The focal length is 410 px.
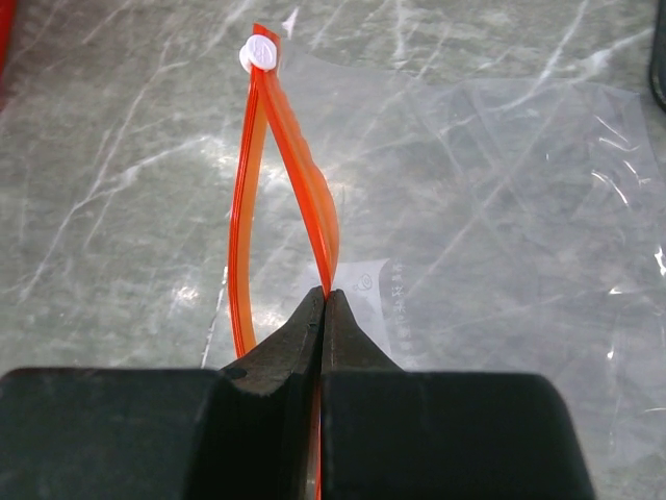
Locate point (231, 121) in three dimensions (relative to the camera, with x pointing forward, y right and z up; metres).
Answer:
(0.342, -0.092, 0.106)

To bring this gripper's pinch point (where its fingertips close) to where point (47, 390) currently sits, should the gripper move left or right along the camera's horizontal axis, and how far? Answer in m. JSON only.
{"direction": "left", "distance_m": 0.019}

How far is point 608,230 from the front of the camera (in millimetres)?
288

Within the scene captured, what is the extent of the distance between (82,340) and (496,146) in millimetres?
396

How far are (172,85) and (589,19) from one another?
331mm

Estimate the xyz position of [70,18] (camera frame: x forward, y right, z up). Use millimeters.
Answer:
(372, -249, 211)

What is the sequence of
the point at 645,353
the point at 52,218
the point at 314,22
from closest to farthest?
1. the point at 645,353
2. the point at 314,22
3. the point at 52,218

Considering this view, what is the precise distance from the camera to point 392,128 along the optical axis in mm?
316

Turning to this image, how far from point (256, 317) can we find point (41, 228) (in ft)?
0.753

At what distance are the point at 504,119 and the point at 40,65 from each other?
417 millimetres

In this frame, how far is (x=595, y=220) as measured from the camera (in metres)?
0.290

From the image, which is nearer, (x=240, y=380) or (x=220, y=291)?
(x=240, y=380)

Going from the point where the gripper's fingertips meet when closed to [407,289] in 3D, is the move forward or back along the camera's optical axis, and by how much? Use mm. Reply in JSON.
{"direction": "forward", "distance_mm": 167}

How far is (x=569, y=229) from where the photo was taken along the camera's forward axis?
11.53 inches

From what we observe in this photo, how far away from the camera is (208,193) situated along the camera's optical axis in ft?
1.140

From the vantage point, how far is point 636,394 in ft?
0.939

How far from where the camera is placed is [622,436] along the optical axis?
288 millimetres

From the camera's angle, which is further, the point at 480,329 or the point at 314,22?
the point at 314,22

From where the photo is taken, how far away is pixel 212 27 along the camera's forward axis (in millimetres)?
344

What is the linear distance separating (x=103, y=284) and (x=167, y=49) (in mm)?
217

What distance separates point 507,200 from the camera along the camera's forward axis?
11.85 inches

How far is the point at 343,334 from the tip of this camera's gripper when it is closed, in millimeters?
51

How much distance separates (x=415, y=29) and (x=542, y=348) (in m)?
0.258

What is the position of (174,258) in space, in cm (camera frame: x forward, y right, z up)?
(35.5, -14.5, -1.0)

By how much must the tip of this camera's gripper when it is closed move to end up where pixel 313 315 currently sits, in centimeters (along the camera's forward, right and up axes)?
(-3.5, -0.2, 0.0)

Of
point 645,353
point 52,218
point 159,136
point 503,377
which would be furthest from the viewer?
point 52,218

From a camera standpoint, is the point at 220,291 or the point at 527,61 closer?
the point at 527,61
